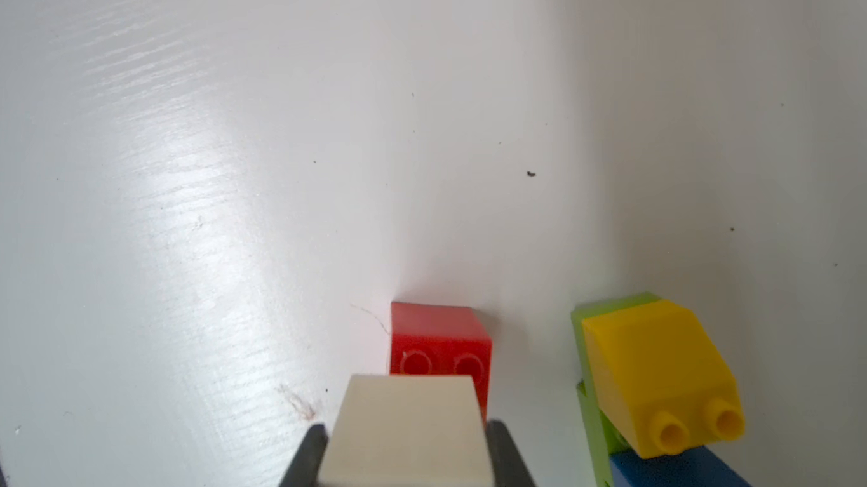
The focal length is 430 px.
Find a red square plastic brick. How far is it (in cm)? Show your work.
Pixel: (439, 338)
Opposite edges: (390, 356), (490, 364)
Size in pixels = sqrt((490 - 390)^2 + (364 - 356)^2) = 100 px
Real size ≈ 3.3 cm
Depth = focal length * real size / size in pixels = 430 * 3.3 / 100 = 14.2 cm
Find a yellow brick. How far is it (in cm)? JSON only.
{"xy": [664, 378], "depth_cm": 12.9}
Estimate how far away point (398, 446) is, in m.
0.081
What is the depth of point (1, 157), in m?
0.157
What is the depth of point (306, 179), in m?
0.163
